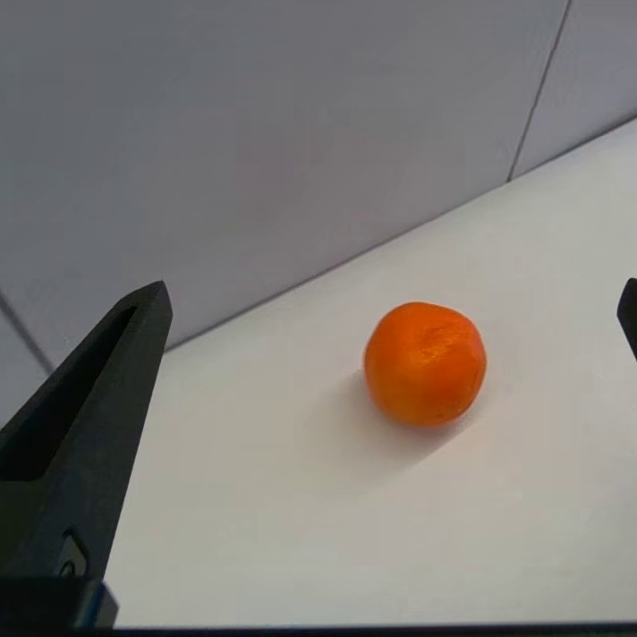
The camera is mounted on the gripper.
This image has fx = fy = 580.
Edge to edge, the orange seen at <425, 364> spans 74 millimetres.
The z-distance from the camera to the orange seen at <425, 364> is 333 millimetres.
